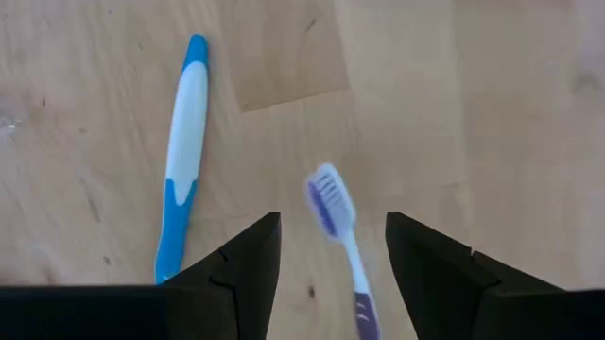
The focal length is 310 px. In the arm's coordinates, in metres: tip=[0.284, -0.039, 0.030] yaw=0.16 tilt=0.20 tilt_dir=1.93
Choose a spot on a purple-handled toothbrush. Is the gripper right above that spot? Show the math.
Purple-handled toothbrush: at (337, 231)
Going straight down, the gripper lands at: (329, 200)
Error right in the image ≈ 0.005 m
Error up in the image ≈ -0.015 m
Image right, in the arm's axes = (cos(yaw), sin(yaw)) = (cos(0.16), sin(0.16)) = (0.987, 0.159)
Image up, in the arm's axes = (-sin(yaw), cos(yaw)) = (-0.159, 0.987)
Move = error right × image right + error up × image up = 0.005 × (0.987, 0.159) + (-0.015) × (-0.159, 0.987) = (0.007, -0.014) m
New position = tip + move = (0.284, -0.039) + (0.007, -0.014) = (0.291, -0.053) m
Distance to move = √(0.007² + (-0.014)²) = 0.016 m
Lined up (within 0.02 m)? 0.016 < 0.02, so yes
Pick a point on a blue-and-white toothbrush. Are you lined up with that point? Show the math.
Blue-and-white toothbrush: at (181, 150)
Going straight down, the gripper lands at: (329, 200)
Error right in the image ≈ -0.063 m
Error up in the image ≈ 0.024 m
Image right, in the arm's axes = (cos(yaw), sin(yaw)) = (cos(0.16), sin(0.16)) = (0.987, 0.159)
Image up, in the arm's axes = (-sin(yaw), cos(yaw)) = (-0.159, 0.987)
Move = error right × image right + error up × image up = -0.063 × (0.987, 0.159) + 0.024 × (-0.159, 0.987) = (-0.066, 0.014) m
New position = tip + move = (0.284, -0.039) + (-0.066, 0.014) = (0.218, -0.025) m
Distance to move = √((-0.066)² + 0.014²) = 0.067 m
Lined up (within 0.02 m)? 0.067 ≥ 0.02, so no
